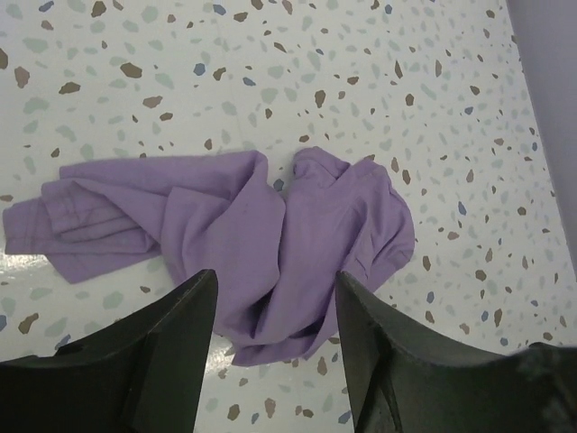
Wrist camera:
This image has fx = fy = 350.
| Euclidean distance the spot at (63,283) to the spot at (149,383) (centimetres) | 31 |
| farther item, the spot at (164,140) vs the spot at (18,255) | spot at (164,140) |
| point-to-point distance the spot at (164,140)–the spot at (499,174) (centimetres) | 49 |
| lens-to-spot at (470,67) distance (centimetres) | 54 |
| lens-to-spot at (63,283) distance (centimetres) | 32 |
